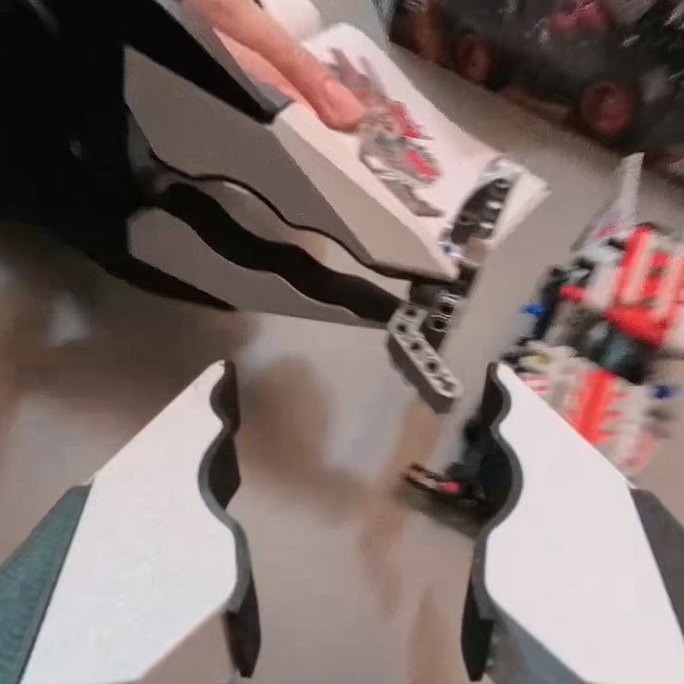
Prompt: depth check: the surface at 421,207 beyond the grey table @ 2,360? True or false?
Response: True

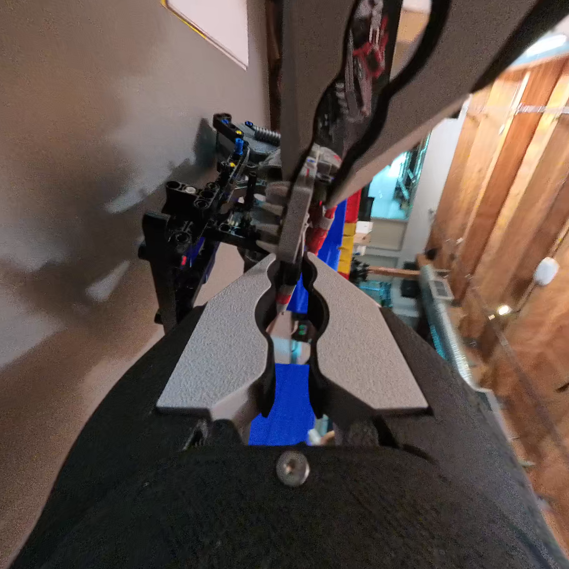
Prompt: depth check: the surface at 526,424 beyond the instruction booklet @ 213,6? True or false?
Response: True

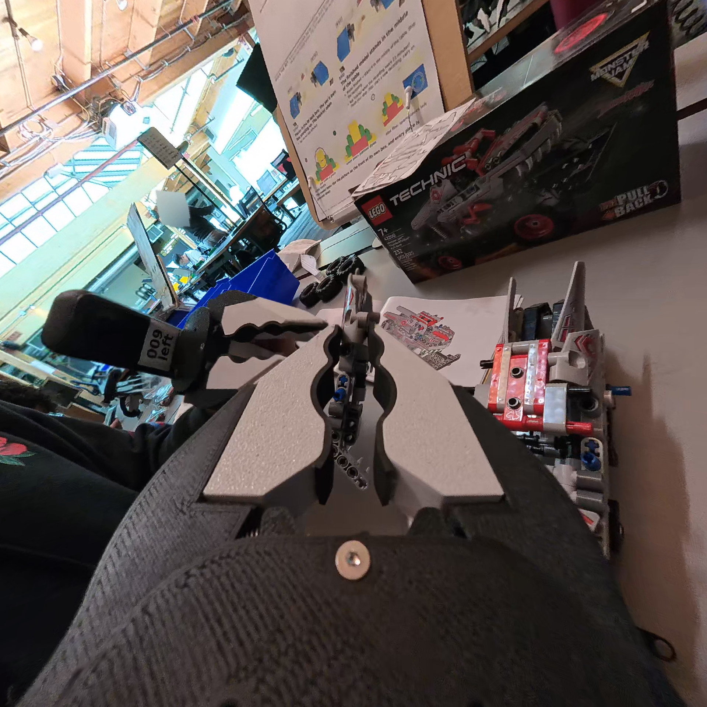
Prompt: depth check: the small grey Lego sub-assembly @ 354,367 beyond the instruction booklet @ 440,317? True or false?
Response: False

